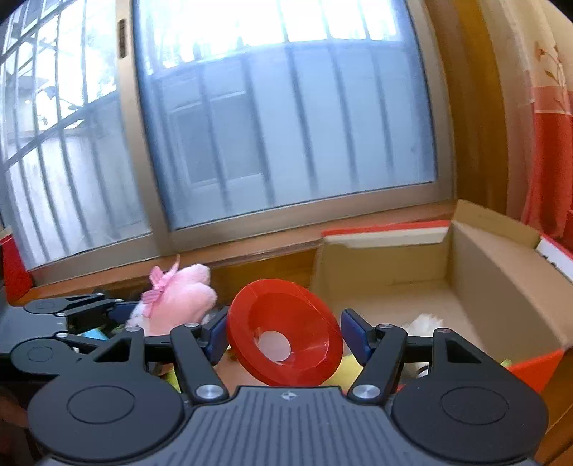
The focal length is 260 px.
Input: The spot at pixel (x=222, y=150) vs the spot at pixel (x=365, y=229), which is nearer the lens?
Output: The spot at pixel (x=365, y=229).
Input: Tell me how far into the scene the spot at pixel (x=69, y=271) sits, measured from the camera.
Output: 56.4 centimeters.
Input: What's the range from the camera to the spot at pixel (x=319, y=366)?
Output: 11.7 centimeters.
Input: depth of the spot at pixel (x=108, y=358)
Output: 6.5 centimeters.
Input: How far is the spot at pixel (x=310, y=239) from me, looking through this camera?
Output: 50.0 centimeters.
Input: How far is the spot at pixel (x=218, y=295) from where the picture was taken?
Output: 48.9 centimeters.
Input: Could you tell me how far apart the spot at pixel (x=218, y=295) and the spot at pixel (x=69, y=271) really are?
Output: 49.7 centimeters.
